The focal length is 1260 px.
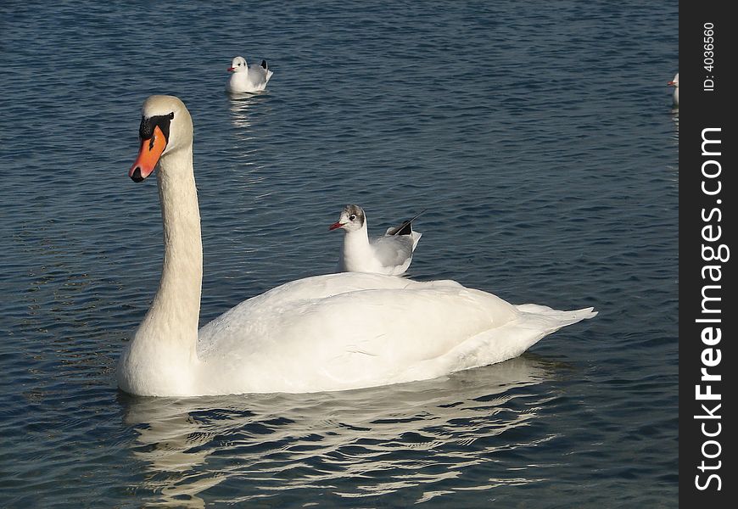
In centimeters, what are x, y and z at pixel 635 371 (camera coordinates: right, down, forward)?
(230, 100, 1083)

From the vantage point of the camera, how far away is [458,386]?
421 inches

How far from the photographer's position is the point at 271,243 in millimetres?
14930

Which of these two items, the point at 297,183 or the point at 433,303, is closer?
the point at 433,303

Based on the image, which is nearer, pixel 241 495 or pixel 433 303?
pixel 241 495

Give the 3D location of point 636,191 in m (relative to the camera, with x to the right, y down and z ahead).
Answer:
(3.48, -0.82, 16.36)

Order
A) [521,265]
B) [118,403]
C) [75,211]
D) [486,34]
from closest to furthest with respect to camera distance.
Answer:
[118,403]
[521,265]
[75,211]
[486,34]

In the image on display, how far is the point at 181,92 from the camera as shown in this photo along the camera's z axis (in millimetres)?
23078

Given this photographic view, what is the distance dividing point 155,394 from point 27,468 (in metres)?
1.33

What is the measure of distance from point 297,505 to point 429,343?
2452mm

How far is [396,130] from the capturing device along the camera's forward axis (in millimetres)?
19812

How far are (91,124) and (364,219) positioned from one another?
828 cm

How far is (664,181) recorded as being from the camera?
16.8 metres

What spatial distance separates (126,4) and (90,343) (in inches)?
774

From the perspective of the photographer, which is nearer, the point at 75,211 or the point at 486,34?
the point at 75,211

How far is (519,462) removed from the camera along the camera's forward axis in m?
9.17

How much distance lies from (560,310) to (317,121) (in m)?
9.69

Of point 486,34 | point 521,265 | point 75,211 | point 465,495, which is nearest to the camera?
point 465,495

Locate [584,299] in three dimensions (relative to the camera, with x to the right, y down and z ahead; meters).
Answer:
(2.18, 0.46, 12.70)

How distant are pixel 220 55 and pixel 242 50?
0.59m

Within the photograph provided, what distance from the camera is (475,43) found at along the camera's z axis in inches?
995

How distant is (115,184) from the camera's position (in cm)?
1755

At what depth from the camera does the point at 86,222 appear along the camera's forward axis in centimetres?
1588
